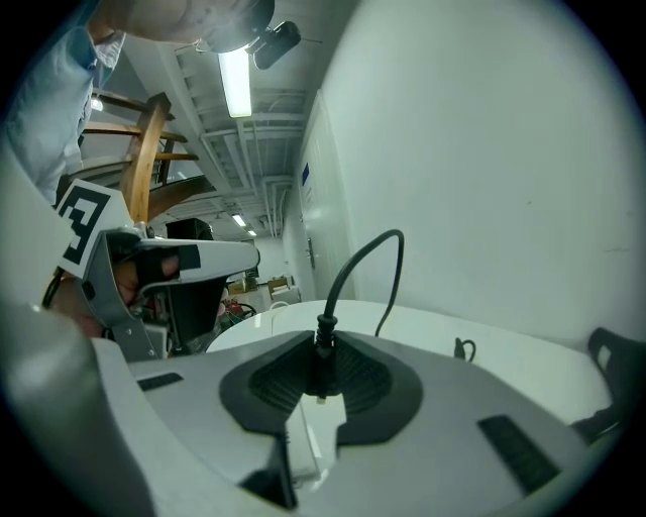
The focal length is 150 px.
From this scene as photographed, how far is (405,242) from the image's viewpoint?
1.386 ft

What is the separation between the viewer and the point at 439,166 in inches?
10.54

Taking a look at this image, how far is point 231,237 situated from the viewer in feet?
11.187

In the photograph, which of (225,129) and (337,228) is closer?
(337,228)

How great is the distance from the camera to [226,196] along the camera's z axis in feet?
7.515

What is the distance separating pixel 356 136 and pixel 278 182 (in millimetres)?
1822

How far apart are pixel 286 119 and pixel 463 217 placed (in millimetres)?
1513

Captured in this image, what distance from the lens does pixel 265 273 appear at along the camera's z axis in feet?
11.750

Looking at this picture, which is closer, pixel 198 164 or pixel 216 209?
pixel 198 164

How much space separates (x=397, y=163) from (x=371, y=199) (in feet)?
0.553

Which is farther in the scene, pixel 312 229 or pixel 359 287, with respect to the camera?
pixel 312 229

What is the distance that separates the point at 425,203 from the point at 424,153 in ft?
0.411

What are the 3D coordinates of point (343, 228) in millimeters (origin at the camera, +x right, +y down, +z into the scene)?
(105, -140, 791)

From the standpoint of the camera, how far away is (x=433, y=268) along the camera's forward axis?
0.340m

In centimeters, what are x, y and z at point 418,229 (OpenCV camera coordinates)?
(25.5, -6.9, 36.9)

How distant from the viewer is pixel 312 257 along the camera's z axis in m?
1.504

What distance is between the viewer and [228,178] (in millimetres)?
1988
